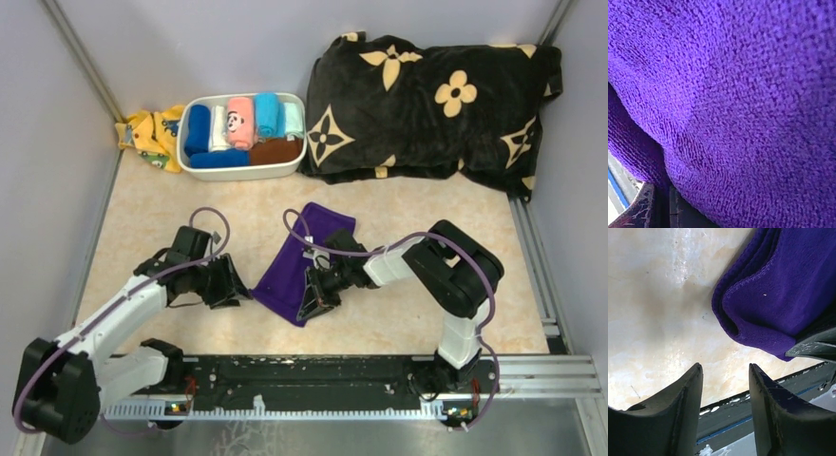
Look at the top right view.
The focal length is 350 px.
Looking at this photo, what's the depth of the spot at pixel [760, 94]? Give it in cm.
Around 7.6 centimetres.
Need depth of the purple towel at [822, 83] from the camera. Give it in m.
Around 0.065 metres.
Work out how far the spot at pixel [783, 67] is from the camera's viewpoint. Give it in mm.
Around 69 millimetres.
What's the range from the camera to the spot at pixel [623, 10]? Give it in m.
Around 0.091 metres.
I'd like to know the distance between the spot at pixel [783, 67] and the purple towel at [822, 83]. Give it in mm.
Around 8 millimetres.
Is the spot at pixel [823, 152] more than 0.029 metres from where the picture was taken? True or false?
True.
